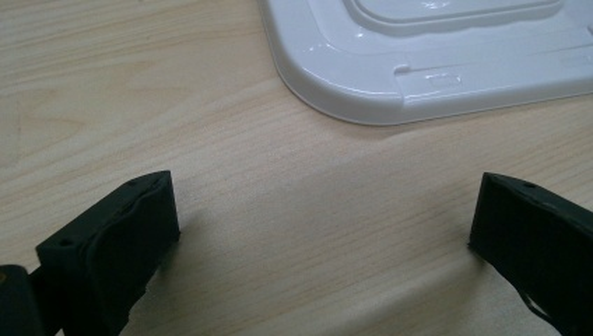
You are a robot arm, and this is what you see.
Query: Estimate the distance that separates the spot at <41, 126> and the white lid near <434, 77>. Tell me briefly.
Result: Looks like 15.4 cm.
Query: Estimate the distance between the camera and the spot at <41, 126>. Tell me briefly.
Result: Somewhere near 11.8 cm.
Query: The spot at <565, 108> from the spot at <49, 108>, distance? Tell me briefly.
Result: roughly 20.7 cm
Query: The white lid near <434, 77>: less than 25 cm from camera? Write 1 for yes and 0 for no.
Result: 1
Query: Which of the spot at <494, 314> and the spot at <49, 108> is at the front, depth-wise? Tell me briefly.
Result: Should be the spot at <494, 314>.
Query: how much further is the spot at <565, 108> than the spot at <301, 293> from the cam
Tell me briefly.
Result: About 2.8 cm further away.
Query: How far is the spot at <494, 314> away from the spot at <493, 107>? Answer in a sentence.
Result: It comes to 7.6 cm.
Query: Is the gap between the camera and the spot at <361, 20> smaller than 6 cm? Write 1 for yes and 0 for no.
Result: 0
